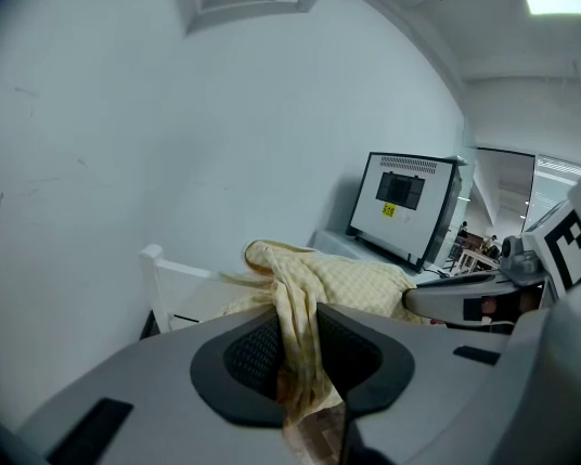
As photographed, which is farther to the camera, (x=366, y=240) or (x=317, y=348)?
(x=366, y=240)

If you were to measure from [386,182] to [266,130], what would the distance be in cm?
62.1

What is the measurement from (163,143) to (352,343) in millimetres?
900

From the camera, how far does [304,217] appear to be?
91.9 centimetres

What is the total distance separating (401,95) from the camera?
819 mm

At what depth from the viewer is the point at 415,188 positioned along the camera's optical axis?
559 mm

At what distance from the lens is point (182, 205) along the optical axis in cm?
69.6

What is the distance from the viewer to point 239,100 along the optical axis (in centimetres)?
60.1

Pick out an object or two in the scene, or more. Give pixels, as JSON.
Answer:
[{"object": "cloth", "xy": [354, 285]}]

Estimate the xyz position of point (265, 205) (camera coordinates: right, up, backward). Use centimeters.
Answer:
(-13.1, 13.8, -82.5)

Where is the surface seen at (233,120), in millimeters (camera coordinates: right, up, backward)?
(-264, 504, -632)

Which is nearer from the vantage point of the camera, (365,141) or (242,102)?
(242,102)

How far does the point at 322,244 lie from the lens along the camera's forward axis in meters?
0.901

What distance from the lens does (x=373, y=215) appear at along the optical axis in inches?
28.92

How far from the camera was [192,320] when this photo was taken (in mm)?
236

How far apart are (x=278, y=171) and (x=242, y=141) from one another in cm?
22.5

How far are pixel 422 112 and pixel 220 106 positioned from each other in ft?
4.990

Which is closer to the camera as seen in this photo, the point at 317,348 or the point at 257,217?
the point at 317,348
